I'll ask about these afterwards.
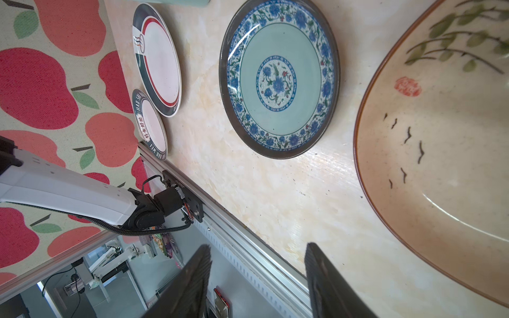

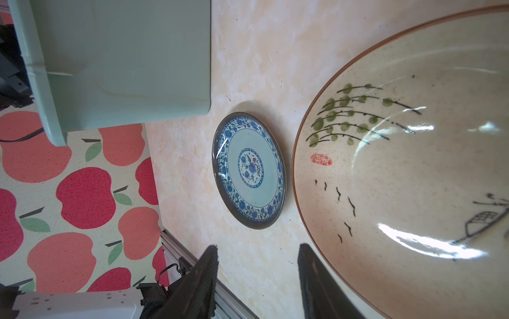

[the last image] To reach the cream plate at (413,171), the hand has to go right.
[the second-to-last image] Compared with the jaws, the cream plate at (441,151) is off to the right.
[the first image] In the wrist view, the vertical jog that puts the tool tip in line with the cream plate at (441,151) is 1.3 inches up.
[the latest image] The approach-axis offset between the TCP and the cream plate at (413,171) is 1.8 inches.
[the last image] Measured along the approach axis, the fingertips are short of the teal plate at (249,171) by 6.2 inches.
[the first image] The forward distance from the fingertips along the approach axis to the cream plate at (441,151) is 1.8 inches.
